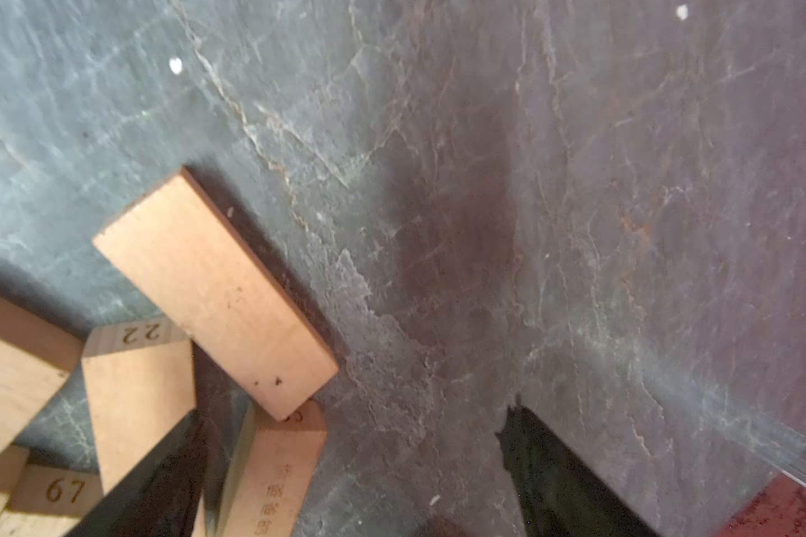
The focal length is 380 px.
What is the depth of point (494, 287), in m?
0.162
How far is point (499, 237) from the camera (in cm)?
15.6
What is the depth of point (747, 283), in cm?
25.3
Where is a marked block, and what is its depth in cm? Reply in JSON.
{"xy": [170, 244], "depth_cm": 9.3}
